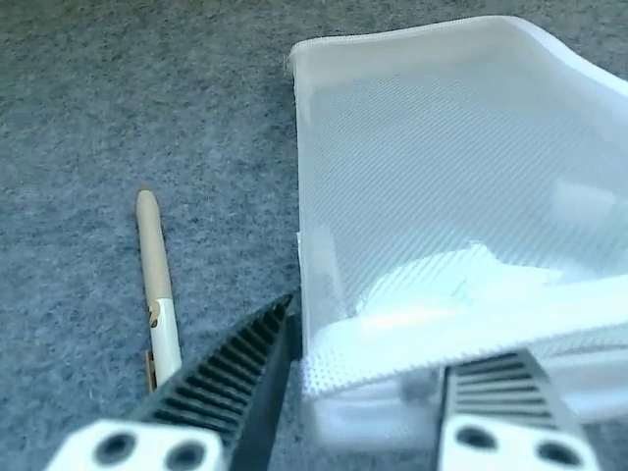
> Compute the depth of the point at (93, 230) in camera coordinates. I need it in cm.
22.8 centimetres
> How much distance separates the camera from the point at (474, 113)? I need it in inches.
9.2 inches
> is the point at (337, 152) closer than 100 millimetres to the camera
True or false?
False
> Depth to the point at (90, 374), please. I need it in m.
0.189 metres
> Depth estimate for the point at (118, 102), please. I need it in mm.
278 millimetres
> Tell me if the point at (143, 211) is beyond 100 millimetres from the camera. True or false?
True
